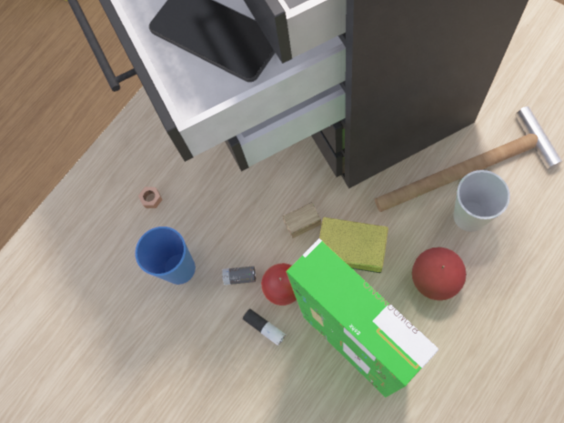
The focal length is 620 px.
So is the sponge at (356,243) further from the camera than 200 cm, would you say?
A) No B) Yes
Answer:
A
Estimate the true distance between the spot at pixel (301,81) and the spot at pixel (473,166).
A) 42.4 cm B) 87.7 cm
Answer:
A
Does the cup at (480,199) fall at a range of less than 200 cm from the camera?
A) No B) Yes
Answer:
B
Tell me the distance from the viewpoint to the battery at (238,275).
A) 98.2 cm B) 183.5 cm
Answer:
A
Could you estimate how far the hammer at (480,162) is from the camera?
A) 100.6 cm B) 174.3 cm
Answer:
A
